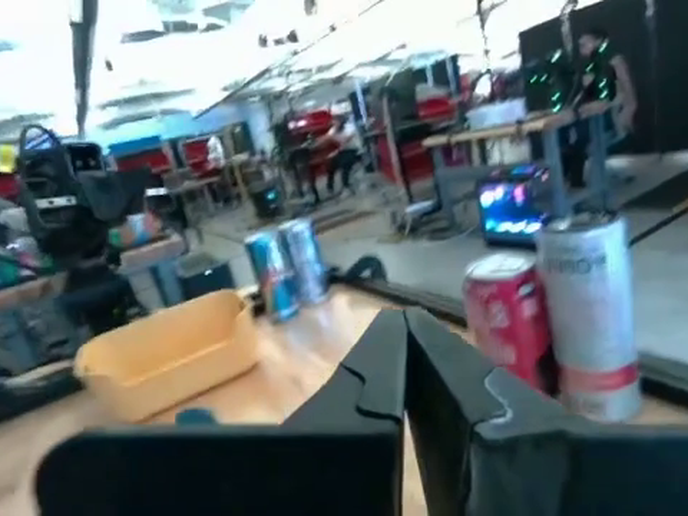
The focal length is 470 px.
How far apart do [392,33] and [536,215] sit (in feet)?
10.292

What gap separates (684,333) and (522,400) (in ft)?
7.419

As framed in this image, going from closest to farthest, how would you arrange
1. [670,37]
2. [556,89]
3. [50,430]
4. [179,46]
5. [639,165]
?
[50,430] < [556,89] < [670,37] < [639,165] < [179,46]

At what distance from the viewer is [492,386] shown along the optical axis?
0.069 metres

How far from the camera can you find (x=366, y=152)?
5.660 m

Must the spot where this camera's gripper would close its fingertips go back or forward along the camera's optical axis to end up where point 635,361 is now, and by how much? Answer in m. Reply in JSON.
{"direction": "forward", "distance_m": 0.220}

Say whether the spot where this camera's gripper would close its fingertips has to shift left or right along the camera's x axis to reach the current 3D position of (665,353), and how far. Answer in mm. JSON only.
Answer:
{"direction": "right", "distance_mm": 1239}

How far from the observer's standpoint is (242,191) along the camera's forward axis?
232.51 inches

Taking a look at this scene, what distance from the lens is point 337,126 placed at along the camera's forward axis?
565.6 centimetres

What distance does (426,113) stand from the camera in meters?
4.519

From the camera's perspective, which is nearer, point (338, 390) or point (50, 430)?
point (338, 390)

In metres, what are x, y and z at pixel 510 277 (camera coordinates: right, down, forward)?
(0.126, 0.014, 0.346)

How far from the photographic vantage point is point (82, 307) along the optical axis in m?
0.653

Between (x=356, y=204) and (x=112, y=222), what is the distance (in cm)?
525.3

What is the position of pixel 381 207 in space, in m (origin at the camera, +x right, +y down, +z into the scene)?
(0.463, -0.616, 5.610)

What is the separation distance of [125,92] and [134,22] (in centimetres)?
76.0

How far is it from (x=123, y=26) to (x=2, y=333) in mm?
4266

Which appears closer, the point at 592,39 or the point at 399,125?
the point at 592,39

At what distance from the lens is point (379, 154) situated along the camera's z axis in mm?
5528

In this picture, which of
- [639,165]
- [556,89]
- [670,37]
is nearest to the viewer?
[556,89]

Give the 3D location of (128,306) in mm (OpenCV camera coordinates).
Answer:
(-321, 72, 701)

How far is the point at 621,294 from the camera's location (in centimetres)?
30.8

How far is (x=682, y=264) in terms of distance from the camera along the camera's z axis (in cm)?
241.1

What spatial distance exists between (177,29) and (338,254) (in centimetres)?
319.2

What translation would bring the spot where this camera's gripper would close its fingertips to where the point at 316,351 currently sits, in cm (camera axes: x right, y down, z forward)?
(-5.0, 10.2, 48.9)

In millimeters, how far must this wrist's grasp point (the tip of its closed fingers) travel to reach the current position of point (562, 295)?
255

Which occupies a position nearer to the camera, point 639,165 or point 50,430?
point 50,430
